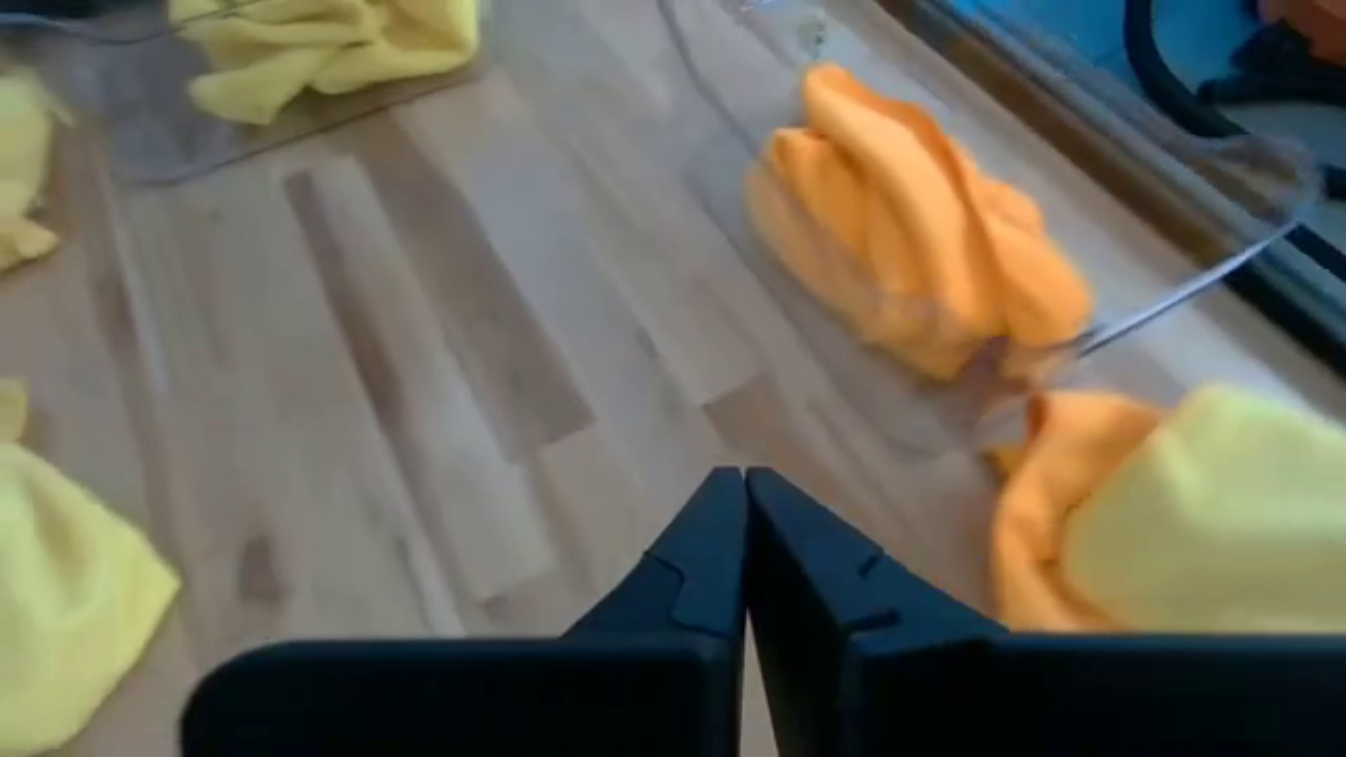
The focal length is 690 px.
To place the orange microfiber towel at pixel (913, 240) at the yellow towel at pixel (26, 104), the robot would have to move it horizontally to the left in the image.
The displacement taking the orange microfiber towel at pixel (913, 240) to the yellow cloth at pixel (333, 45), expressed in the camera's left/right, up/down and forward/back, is 12.2 inches to the left, 5.3 inches up and 3.7 inches forward.
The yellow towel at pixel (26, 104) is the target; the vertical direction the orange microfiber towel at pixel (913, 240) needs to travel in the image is up.
